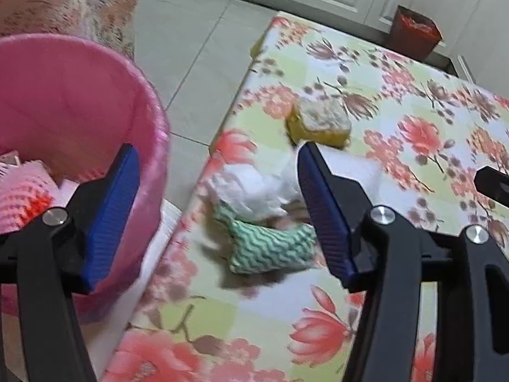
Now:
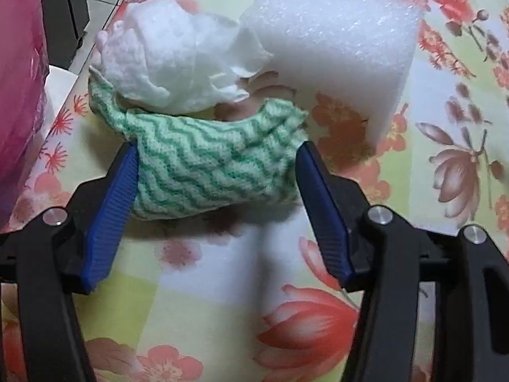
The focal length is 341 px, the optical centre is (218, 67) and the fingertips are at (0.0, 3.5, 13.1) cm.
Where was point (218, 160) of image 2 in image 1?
[282, 249]
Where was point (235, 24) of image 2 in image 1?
[280, 178]
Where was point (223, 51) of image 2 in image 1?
[276, 191]
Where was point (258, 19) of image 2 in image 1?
[291, 174]
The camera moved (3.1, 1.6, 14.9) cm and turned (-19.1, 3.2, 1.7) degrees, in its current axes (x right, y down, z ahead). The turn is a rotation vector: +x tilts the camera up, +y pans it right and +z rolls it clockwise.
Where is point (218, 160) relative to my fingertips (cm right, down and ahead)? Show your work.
Match in image 1: (282, 249)
Lens distortion: too large to triangulate
Estimated depth ≈ 11.5 cm
Right of the camera = (x - centre x) · depth / focal length = (218 - 218) · 11.5 / 341 = 0.0 cm
Down from the camera = (y - centre y) · depth / focal length = (160 - 67) · 11.5 / 341 = 3.1 cm
From the fingertips = (right, down, depth) - fingertips = (0.0, 3.1, 11.5) - (0.0, 3.5, 13.1) = (0.0, -0.4, -1.6) cm
If I closed now, would that point be between the fingertips? yes
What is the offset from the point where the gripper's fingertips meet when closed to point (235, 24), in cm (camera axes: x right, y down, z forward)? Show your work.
Match in image 1: (280, 178)
Lens distortion: too large to triangulate
Estimated depth ≈ 14.1 cm
Right of the camera = (x - centre x) · depth / focal length = (235 - 218) · 14.1 / 341 = 0.7 cm
Down from the camera = (y - centre y) · depth / focal length = (24 - 67) · 14.1 / 341 = -1.8 cm
From the fingertips = (right, down, depth) - fingertips = (0.7, -1.8, 14.1) - (0.0, 3.5, 13.1) = (0.7, -5.3, 1.0) cm
If I closed now, would that point be between the fingertips? no
